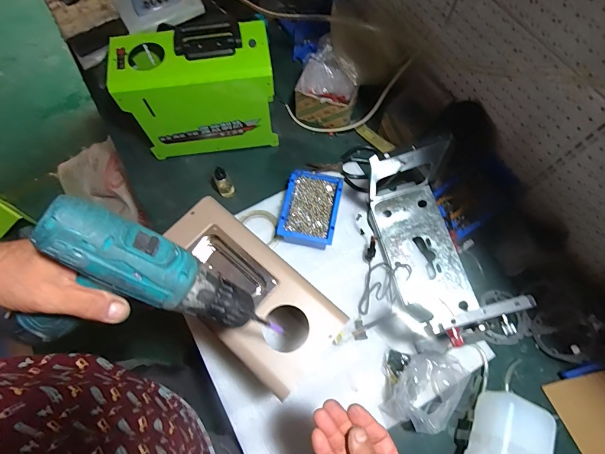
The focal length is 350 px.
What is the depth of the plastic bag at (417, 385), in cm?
62.8
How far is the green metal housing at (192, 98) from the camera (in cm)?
76.8
